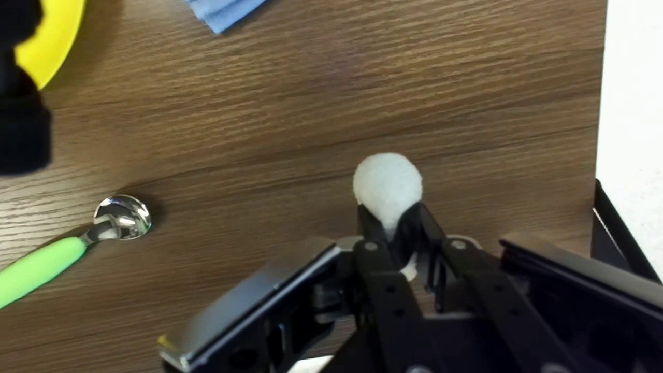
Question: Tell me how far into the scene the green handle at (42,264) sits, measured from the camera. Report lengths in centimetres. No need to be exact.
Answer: Close to 25 cm.

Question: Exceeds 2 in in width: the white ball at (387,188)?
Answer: nope

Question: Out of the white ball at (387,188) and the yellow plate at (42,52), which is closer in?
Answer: I'd say the white ball.

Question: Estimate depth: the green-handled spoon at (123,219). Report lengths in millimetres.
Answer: About 236 mm from the camera.

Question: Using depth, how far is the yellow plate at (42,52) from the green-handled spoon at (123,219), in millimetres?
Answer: That's roughly 100 mm.

